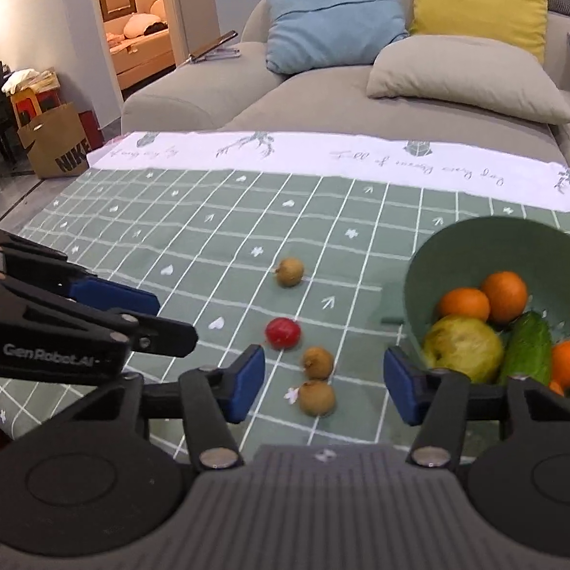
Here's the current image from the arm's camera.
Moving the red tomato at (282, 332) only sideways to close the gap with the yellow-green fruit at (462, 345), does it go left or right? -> Right
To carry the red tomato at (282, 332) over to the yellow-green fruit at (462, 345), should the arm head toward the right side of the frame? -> Yes
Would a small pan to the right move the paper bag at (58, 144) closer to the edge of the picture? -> Yes
